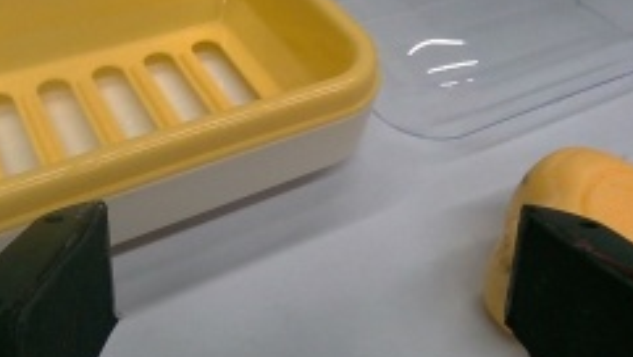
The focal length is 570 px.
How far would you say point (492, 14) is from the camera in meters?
0.253

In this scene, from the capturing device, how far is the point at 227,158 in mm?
137

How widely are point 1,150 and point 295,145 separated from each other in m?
0.085

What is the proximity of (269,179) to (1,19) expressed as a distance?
3.80 inches

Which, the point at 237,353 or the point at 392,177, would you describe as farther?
the point at 392,177

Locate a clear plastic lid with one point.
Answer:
(492, 9)

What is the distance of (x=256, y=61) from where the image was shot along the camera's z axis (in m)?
0.192

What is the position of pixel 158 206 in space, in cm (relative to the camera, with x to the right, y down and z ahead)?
(-3.9, 0.7, 13.6)

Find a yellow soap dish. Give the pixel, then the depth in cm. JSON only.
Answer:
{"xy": [95, 87], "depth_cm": 17.3}

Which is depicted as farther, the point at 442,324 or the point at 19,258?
the point at 442,324

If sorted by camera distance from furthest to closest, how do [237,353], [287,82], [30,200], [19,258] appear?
[287,82] > [237,353] > [30,200] > [19,258]

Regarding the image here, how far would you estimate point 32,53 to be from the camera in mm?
173

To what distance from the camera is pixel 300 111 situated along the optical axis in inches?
5.64

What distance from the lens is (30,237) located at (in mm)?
77

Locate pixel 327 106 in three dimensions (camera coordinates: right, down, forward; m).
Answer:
(0.002, -0.018, 0.147)

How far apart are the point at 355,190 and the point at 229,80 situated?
2.25 inches

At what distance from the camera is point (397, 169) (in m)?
0.183

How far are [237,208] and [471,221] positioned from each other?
6.9 cm

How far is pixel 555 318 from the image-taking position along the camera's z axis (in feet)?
0.287
